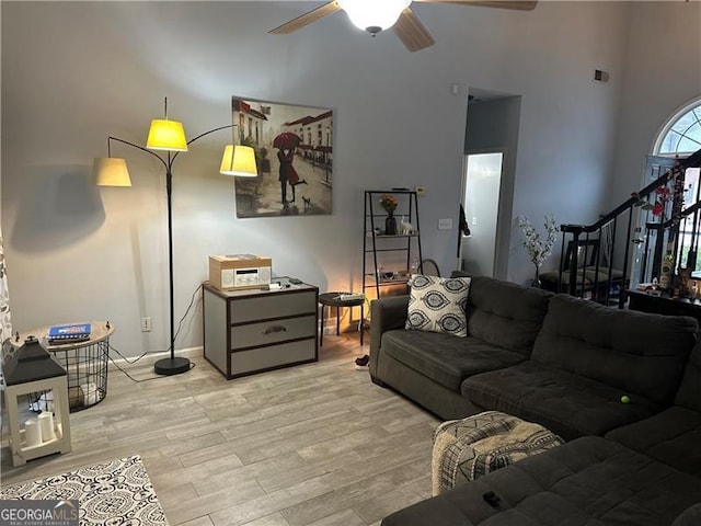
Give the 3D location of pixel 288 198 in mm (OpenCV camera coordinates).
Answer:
(-564, -584, 4430)

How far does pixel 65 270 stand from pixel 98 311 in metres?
0.40

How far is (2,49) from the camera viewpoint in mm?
3225

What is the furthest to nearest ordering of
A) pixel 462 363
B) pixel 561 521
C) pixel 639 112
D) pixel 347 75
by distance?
pixel 639 112 > pixel 347 75 > pixel 462 363 > pixel 561 521

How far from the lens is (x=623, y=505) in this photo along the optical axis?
62.8 inches

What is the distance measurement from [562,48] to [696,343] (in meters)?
4.91

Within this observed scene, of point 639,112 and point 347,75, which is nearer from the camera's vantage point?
point 347,75

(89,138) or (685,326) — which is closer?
(685,326)

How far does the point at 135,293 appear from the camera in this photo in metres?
3.88

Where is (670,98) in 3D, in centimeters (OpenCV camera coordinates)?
(424, -218, 643)

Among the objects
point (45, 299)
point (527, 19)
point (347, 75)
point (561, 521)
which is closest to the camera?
point (561, 521)

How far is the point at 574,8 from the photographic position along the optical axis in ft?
20.0

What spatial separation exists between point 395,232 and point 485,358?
220 cm

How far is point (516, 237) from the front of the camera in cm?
627

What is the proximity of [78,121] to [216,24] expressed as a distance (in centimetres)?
133

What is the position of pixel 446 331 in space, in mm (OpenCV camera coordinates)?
(688, 491, 3486)

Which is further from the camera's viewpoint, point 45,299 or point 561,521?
point 45,299

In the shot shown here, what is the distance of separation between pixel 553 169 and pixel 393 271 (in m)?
2.82

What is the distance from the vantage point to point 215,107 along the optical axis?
3.99 m

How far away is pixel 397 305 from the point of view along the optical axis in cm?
364

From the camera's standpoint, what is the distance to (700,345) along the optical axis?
2340 millimetres

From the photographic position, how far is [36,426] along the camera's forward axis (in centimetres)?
254

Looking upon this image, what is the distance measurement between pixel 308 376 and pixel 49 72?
112 inches
